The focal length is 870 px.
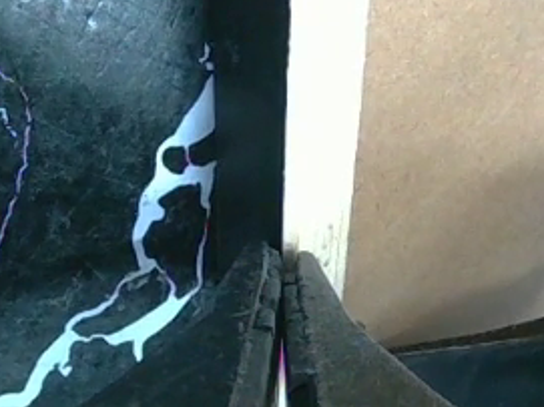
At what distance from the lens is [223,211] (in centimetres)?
15.6

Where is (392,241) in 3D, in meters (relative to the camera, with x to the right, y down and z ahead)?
(0.026, 0.008, 0.190)

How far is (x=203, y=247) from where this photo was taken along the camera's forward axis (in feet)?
0.540

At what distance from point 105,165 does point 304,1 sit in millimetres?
43

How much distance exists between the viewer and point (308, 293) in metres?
0.119

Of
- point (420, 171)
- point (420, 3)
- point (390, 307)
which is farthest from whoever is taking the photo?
point (390, 307)

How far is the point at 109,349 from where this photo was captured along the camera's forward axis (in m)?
0.163

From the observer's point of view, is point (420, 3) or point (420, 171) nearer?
point (420, 3)

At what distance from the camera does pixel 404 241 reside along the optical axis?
19.3 centimetres

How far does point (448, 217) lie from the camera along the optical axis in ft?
0.651

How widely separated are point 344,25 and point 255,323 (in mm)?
47

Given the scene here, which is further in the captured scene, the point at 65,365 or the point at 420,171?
the point at 420,171

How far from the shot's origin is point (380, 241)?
0.187 m

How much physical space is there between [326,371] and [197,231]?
74 mm

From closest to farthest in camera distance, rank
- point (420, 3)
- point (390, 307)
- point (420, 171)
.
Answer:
point (420, 3), point (420, 171), point (390, 307)

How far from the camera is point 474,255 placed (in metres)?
0.216

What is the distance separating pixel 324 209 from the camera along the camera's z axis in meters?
0.145

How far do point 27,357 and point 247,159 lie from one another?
52 millimetres

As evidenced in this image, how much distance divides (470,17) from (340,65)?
0.044 metres

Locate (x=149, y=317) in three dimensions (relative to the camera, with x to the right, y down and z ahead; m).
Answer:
(-0.023, 0.021, 0.165)

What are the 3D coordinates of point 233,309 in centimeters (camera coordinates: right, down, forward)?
(-0.5, 1.4, 11.2)

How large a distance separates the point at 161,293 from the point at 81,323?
16mm
